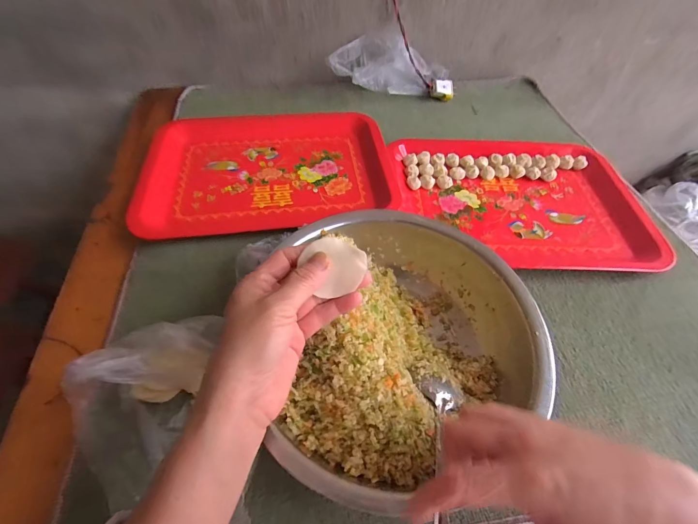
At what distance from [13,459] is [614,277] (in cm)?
68.3

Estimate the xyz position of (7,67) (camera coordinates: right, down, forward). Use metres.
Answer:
(-0.647, -0.369, 0.640)

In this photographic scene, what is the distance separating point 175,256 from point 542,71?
2.822ft

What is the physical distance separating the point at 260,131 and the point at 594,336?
595mm

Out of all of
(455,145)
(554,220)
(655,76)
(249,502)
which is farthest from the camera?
(655,76)

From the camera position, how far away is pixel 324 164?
0.56 metres

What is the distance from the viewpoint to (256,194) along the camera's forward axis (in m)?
0.51

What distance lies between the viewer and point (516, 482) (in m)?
0.19

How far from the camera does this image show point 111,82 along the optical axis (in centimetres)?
67.1

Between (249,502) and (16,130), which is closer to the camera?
(249,502)

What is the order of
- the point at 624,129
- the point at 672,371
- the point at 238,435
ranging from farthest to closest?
1. the point at 624,129
2. the point at 672,371
3. the point at 238,435

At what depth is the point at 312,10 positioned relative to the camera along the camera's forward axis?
0.64m

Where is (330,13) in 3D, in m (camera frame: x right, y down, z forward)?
(-0.034, -0.470, 0.638)

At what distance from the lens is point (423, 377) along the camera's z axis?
304 mm

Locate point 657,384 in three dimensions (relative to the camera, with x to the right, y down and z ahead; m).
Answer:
(0.332, 0.131, 0.363)

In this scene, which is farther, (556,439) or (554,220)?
(554,220)

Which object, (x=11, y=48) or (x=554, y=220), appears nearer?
(x=554, y=220)

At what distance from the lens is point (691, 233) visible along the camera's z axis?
96.1 cm

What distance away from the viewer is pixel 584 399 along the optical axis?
1.148ft

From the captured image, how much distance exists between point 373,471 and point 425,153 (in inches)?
18.49

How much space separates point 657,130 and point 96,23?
139.5 centimetres

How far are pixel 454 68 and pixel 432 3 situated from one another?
137mm

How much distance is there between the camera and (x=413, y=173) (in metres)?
0.54
